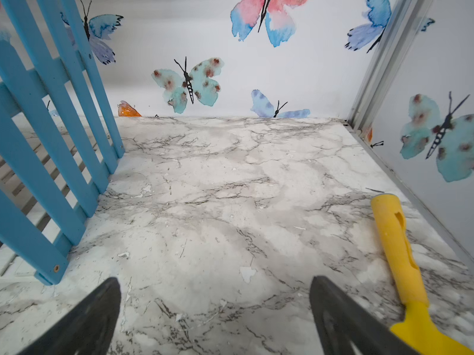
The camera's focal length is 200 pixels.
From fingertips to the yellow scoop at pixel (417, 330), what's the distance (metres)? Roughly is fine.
0.18 m.
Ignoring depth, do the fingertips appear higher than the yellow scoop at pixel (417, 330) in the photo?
Yes.
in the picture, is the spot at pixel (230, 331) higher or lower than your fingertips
Lower.
